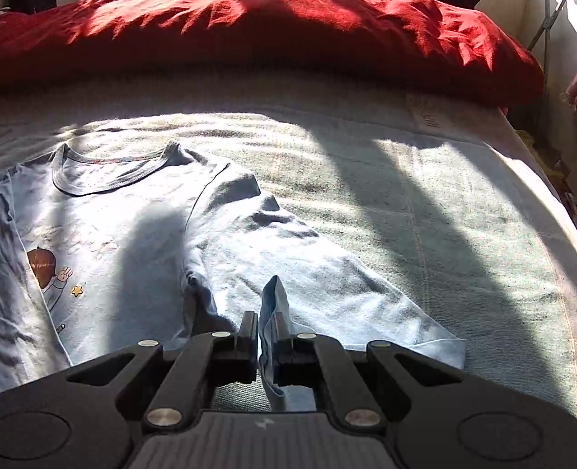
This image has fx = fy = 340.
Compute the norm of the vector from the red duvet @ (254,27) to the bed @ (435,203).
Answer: 18 in
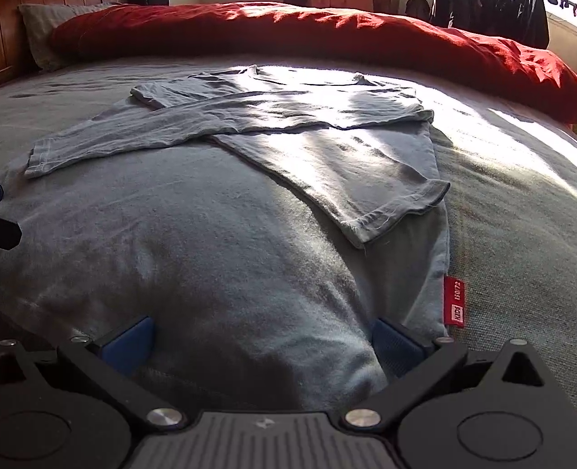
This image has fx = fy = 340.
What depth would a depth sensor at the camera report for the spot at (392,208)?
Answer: 8 in
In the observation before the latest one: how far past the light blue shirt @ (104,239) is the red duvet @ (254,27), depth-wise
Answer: 9 in
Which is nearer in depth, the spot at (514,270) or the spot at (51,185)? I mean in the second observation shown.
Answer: the spot at (514,270)
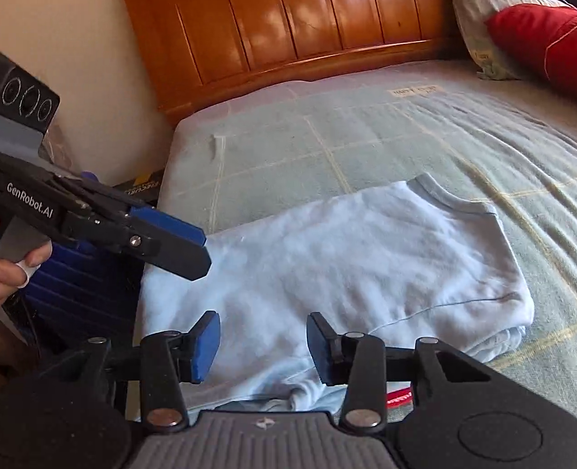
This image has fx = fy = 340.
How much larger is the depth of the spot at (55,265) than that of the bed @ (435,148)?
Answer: 7 in
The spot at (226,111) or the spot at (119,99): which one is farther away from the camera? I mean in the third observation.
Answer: the spot at (119,99)
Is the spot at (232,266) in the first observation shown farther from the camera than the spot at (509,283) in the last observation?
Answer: yes
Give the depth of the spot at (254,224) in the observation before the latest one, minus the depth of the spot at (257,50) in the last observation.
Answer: -23 in
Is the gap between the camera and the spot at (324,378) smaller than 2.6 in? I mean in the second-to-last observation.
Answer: no
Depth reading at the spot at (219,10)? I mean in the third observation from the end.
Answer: 22 in
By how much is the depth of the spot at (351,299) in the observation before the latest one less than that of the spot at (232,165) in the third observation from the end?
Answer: 9 in
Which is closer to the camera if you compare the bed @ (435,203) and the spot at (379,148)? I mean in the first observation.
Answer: the bed @ (435,203)
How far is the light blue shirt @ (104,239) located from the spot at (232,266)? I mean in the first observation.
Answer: 5 in
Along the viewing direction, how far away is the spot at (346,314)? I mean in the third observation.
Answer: 8 in
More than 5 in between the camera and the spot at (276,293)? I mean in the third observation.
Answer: yes
